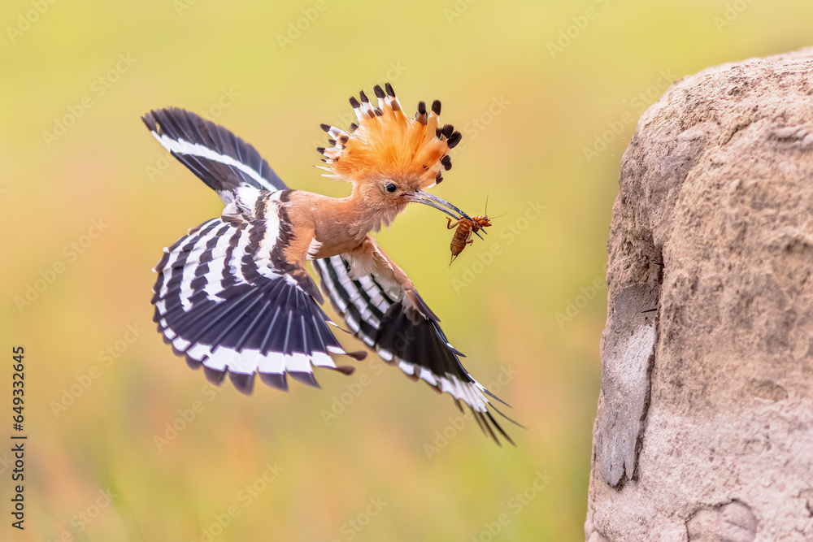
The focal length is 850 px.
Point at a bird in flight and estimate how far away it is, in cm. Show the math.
Pixel: (285, 229)
Opposite edges: (188, 232), (500, 401)
Apparent size = √((500 − 188)² + (401 − 232)²) = 355 px
Actual size ≈ 22.5 cm
Distance from the camera = focal length × actual size / apparent size = 850 × 22.5 / 355 = 53.9 cm
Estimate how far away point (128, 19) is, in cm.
68.5
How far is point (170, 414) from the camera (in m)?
0.669
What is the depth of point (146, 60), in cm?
68.6
